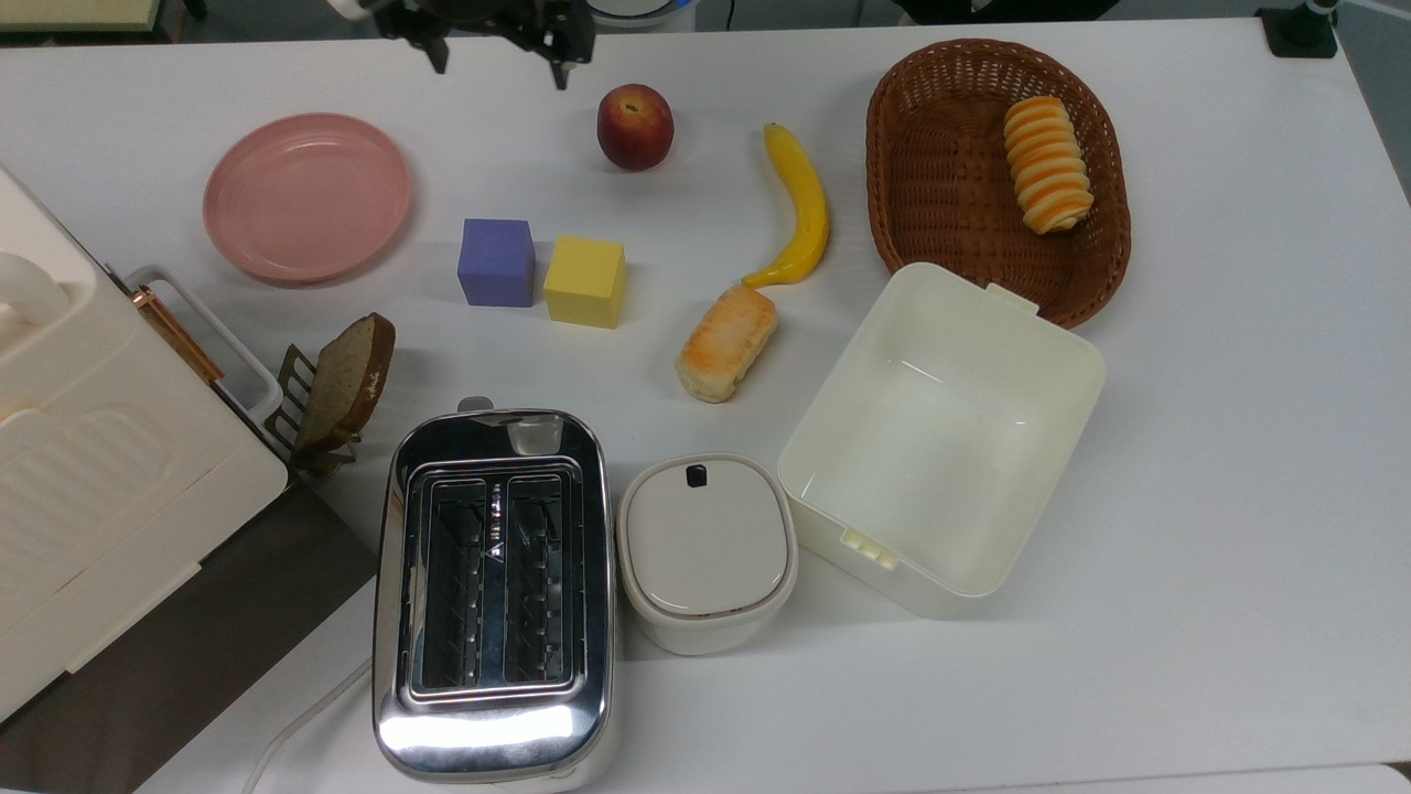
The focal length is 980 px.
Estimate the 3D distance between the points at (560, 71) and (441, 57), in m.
0.09
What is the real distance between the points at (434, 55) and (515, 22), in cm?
9.3
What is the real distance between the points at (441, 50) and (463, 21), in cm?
12.2
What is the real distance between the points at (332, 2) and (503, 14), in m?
0.14
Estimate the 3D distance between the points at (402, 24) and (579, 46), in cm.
13.0
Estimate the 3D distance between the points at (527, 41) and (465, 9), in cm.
6.8
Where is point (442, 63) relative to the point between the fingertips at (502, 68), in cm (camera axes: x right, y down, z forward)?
-4.4, -0.3, -0.4
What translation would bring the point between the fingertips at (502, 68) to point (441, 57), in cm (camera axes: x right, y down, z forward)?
-4.3, -0.5, -0.9
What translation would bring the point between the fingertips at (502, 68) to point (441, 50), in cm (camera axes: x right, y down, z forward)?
-4.3, -1.0, -1.1
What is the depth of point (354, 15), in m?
0.56
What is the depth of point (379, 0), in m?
0.56
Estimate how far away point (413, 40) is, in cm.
69.7
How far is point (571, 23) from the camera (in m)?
0.65
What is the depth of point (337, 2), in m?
0.54
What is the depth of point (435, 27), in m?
0.67
